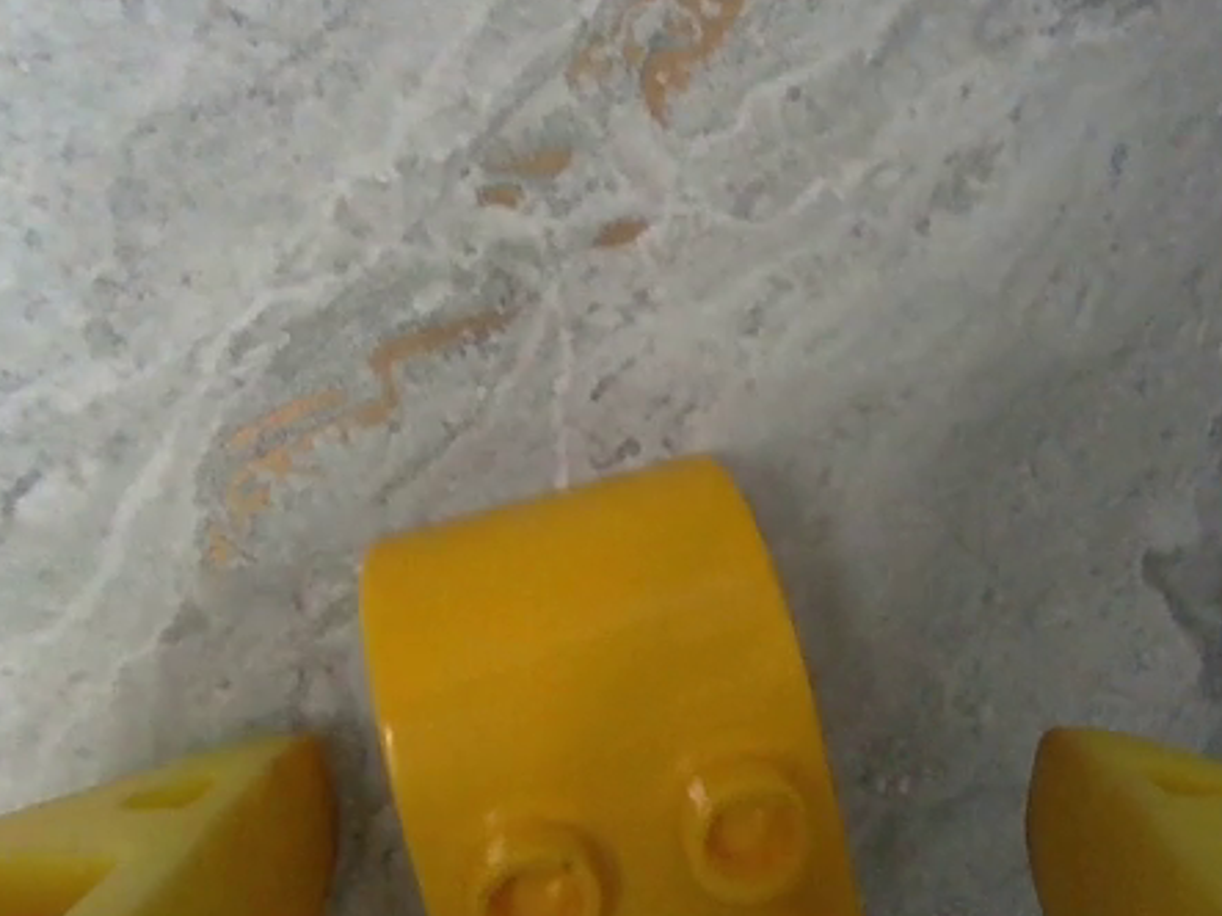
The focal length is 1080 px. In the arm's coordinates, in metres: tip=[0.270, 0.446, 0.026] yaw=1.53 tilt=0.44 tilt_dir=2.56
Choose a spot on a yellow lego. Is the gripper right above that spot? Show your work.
Yellow lego: at (591, 682)
Where the gripper would land: (683, 787)
Offset right in the image ≈ -0.010 m
Offset up in the image ≈ 0.016 m
Image right, in the arm's axes = (cos(yaw), sin(yaw)) = (cos(1.53), sin(1.53)) = (0.041, 0.999)
Image up, in the arm's axes = (-sin(yaw), cos(yaw)) = (-0.999, 0.041)
Move = offset right × image right + offset up × image up = -0.010 × (0.041, 0.999) + 0.016 × (-0.999, 0.041) = (-0.016, -0.009) m
Target = tip + move = (0.270, 0.446) + (-0.016, -0.009) = (0.254, 0.437) m
Length of the move = √((-0.016)² + (-0.009)²) = 0.018 m
Lined up (within 0.02 m)? 0.018 < 0.02, so yes
